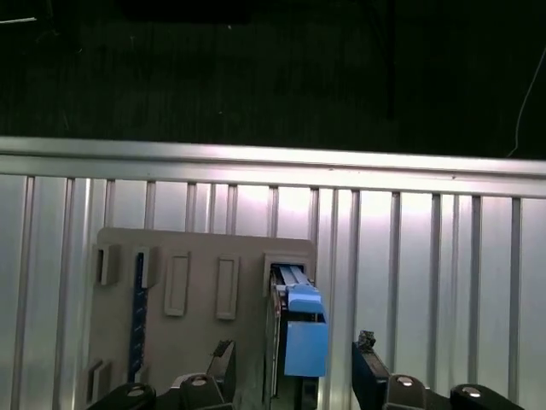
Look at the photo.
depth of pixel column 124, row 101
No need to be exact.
Looks like 1117 mm.
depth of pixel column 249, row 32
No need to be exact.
Looks like 1132 mm.
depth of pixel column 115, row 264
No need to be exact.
Looks like 305 mm.
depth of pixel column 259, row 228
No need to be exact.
Looks like 325 mm.
